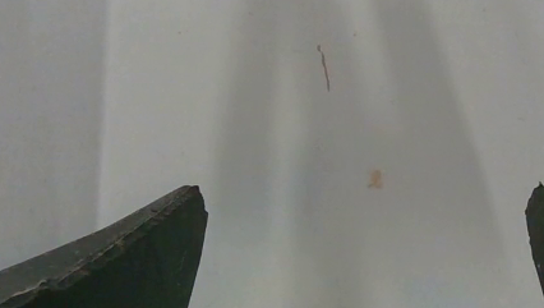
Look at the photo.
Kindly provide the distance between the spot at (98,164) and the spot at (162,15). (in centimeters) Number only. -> 8.0
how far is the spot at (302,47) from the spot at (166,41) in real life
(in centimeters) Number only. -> 6.7
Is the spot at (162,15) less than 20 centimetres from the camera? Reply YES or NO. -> NO
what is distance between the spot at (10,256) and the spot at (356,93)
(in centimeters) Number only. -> 15.5
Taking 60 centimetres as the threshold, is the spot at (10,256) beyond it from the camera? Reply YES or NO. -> NO
